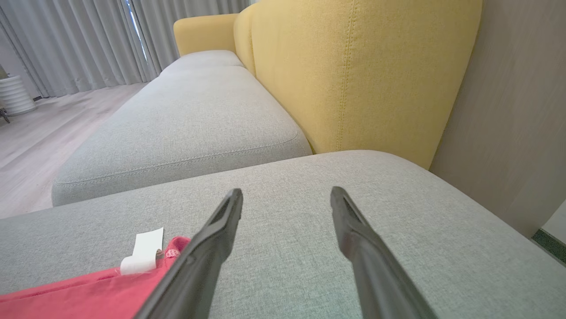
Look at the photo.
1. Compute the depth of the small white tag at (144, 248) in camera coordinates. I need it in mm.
200 mm.
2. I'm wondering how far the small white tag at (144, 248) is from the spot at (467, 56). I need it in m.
0.612 m.
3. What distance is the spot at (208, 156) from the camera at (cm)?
44.2 cm.
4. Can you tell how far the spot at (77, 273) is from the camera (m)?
0.179 m.
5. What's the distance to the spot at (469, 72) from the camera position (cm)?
44.4 cm.
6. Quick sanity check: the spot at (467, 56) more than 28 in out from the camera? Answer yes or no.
No.
